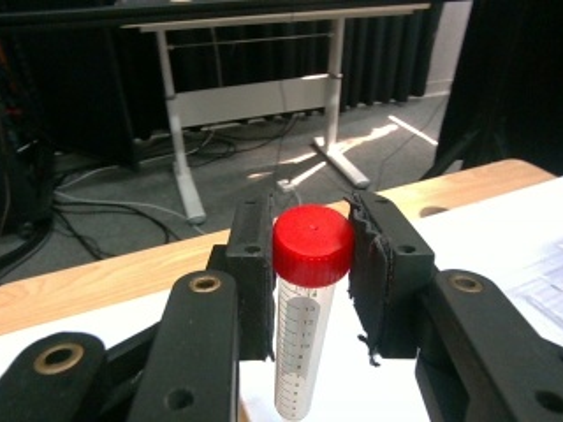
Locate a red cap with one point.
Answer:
(312, 247)

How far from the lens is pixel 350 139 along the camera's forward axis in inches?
82.74

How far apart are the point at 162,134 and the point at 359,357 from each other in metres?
2.078

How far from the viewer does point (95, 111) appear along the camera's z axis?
1.527m

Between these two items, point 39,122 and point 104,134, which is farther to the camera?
point 39,122

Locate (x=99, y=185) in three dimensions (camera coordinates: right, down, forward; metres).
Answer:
(-0.835, -0.117, 1.738)

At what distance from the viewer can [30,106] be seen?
5.580 ft

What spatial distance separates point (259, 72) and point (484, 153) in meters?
1.182

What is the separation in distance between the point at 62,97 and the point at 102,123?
243 millimetres

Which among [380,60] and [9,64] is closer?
[9,64]

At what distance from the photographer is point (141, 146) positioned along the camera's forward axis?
6.745 feet

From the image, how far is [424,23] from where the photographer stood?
2.303 meters

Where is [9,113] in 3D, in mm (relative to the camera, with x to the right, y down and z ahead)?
(-1179, -424, 1630)

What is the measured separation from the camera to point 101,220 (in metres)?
1.525

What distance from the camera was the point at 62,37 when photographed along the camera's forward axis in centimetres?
140.7

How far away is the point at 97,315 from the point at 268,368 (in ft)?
0.564

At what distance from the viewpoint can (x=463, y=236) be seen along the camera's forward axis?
0.455 m

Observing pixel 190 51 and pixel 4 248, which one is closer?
pixel 4 248
